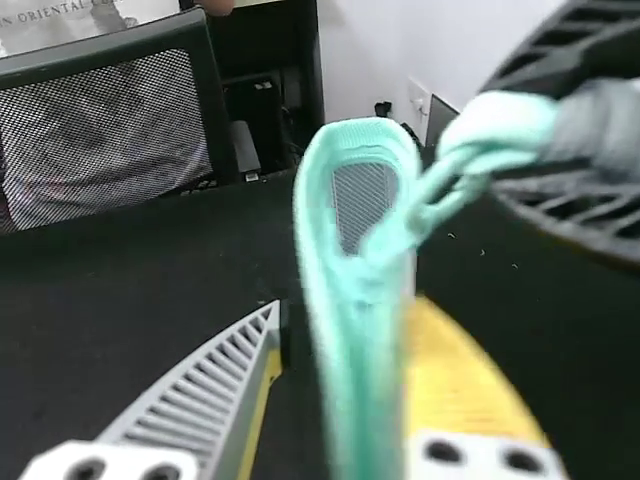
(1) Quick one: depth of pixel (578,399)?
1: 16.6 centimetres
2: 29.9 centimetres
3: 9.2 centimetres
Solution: 2
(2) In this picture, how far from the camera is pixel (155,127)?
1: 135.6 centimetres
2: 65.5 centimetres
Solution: 2
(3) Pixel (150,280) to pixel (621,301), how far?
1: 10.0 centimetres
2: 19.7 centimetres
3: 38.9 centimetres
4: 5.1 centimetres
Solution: 3
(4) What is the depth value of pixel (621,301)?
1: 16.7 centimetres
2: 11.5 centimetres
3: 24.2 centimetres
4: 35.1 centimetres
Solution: 4
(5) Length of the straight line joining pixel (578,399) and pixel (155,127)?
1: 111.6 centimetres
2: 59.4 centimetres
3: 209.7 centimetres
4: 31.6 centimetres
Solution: 2
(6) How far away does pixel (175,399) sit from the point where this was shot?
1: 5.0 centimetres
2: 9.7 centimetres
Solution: 2
